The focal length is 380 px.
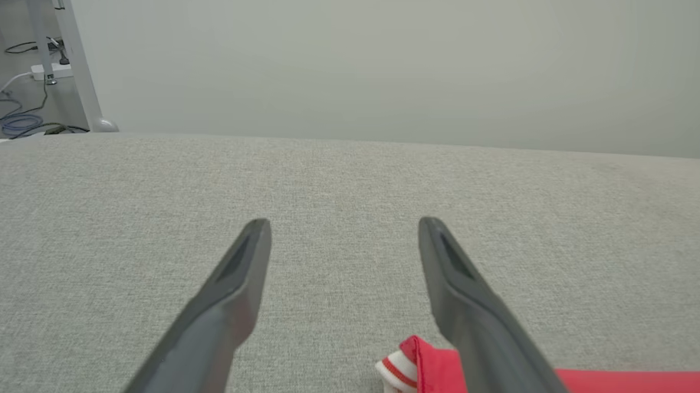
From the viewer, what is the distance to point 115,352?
19.0cm

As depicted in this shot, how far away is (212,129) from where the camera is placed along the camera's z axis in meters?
0.65

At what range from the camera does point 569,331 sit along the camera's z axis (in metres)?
0.24

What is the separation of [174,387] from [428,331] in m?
0.19

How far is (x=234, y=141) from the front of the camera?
0.40m

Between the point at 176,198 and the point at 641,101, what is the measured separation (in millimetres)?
756

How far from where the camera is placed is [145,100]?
62.1cm

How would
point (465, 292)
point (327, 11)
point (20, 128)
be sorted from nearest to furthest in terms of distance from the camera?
point (465, 292) < point (327, 11) < point (20, 128)

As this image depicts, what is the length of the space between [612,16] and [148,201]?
0.68 m

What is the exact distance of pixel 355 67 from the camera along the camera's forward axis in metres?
0.60

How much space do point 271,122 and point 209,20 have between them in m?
0.18

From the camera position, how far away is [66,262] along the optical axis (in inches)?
9.20

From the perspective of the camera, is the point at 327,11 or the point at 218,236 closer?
the point at 218,236

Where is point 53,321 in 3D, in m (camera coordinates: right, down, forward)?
(-0.169, 0.071, 0.199)

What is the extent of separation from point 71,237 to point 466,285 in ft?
0.92

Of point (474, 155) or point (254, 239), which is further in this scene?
point (474, 155)

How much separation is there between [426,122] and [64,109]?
116.0 centimetres

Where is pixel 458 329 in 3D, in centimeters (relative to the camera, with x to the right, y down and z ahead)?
(2.3, 2.8, 7.9)

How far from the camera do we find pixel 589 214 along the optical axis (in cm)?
34.8

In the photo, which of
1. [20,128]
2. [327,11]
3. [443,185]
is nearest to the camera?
[443,185]

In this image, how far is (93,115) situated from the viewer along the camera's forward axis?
62.8 cm

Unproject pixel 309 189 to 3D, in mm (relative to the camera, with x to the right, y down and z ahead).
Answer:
(-35, -6, 327)

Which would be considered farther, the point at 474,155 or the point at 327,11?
the point at 327,11
